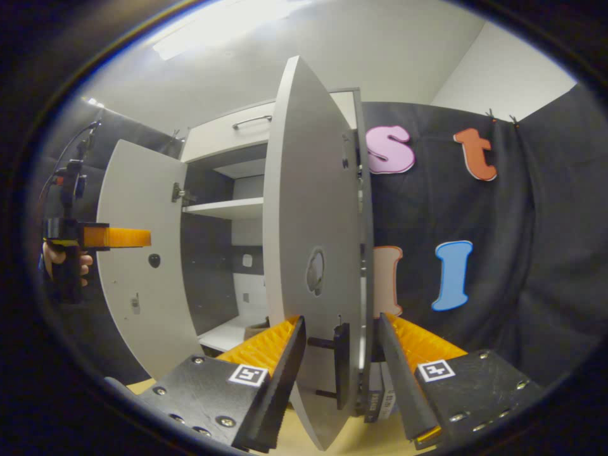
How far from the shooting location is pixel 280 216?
14.8cm

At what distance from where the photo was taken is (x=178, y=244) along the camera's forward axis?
0.50 m

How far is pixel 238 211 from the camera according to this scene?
1.888 ft

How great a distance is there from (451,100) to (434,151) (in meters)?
1.39

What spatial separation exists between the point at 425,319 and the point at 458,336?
0.731ft

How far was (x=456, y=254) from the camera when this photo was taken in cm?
55.1

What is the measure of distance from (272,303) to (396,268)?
0.58 metres

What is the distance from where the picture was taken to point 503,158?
0.46 meters

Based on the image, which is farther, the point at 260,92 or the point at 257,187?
the point at 260,92

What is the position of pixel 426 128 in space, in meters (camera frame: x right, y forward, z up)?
(0.454, 0.594, 0.452)

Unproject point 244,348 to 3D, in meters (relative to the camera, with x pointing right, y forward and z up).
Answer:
(-0.038, 0.095, -0.078)

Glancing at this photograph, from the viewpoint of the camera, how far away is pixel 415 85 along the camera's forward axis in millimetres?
1275

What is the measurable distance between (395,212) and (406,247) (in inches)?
5.52

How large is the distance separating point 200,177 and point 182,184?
8.9cm

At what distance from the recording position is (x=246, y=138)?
452 mm

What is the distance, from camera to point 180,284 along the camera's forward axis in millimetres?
483

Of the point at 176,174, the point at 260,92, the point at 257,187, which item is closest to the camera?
the point at 176,174

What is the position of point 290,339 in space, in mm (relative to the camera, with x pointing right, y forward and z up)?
(-12, 110, -79)

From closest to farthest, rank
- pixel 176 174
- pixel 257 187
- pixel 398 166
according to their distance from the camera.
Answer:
pixel 176 174 → pixel 398 166 → pixel 257 187

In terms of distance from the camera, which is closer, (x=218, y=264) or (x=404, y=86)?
(x=218, y=264)

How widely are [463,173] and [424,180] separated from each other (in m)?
0.17

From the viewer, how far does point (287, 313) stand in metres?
0.14
